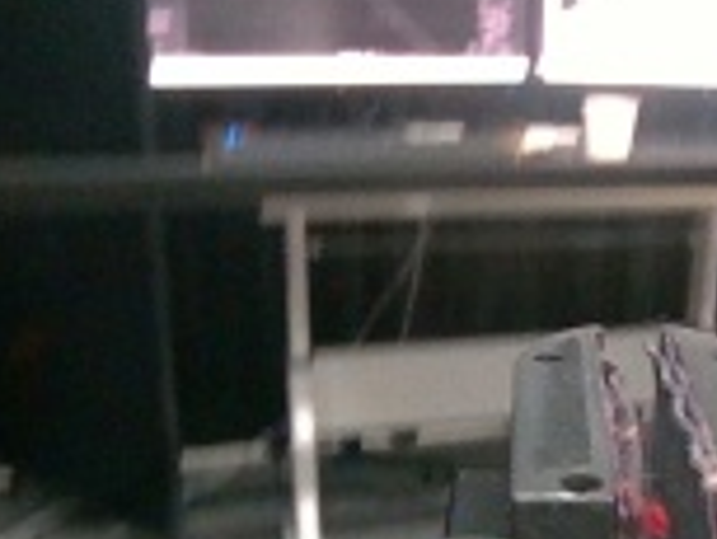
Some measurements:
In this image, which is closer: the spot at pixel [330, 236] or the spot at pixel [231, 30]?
The spot at pixel [231, 30]
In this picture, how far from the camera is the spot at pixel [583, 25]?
1.63 metres
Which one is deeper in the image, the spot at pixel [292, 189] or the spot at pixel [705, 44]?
The spot at pixel [705, 44]
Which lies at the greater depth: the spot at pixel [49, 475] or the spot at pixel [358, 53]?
The spot at pixel [49, 475]
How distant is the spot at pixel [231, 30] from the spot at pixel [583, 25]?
0.54 metres
